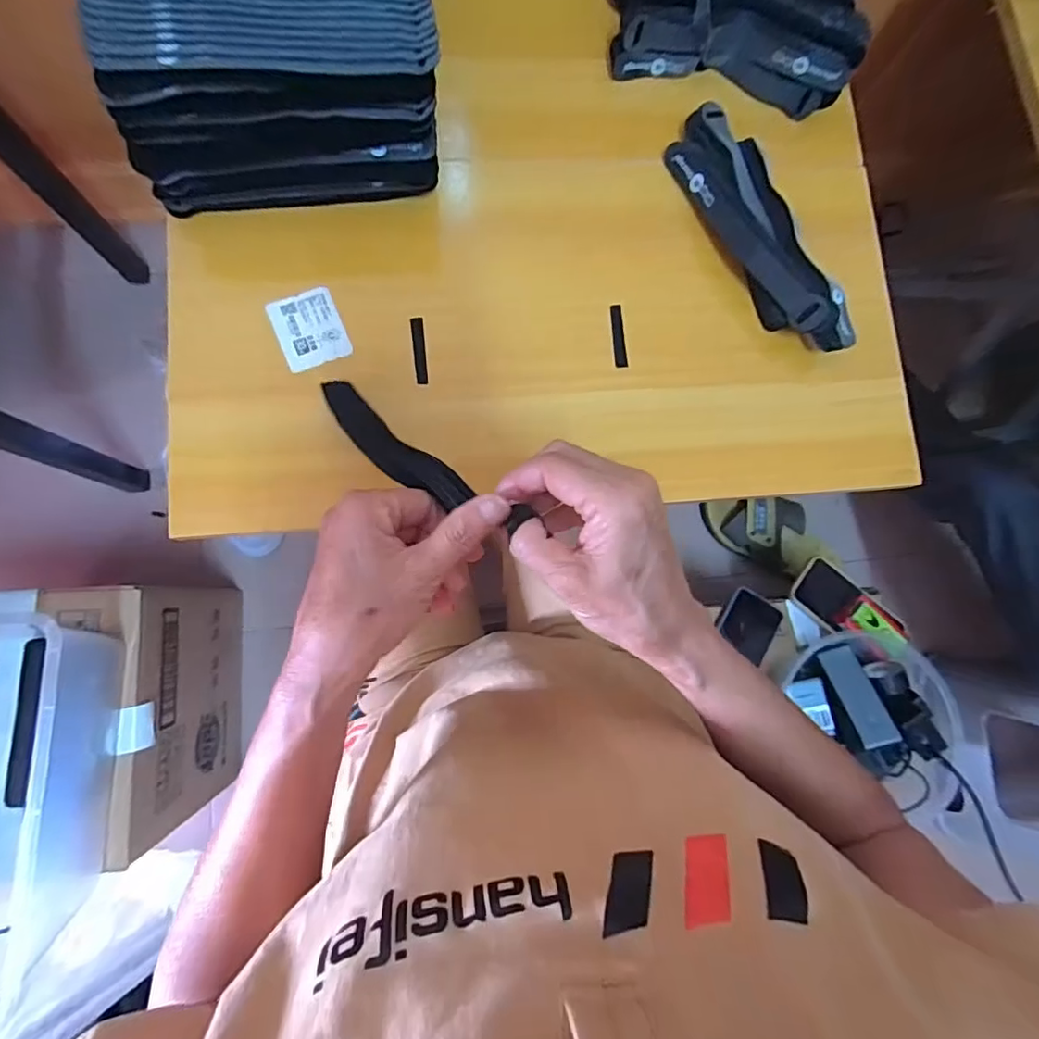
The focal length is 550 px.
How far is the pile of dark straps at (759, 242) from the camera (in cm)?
46.3
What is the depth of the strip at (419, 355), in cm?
43.4
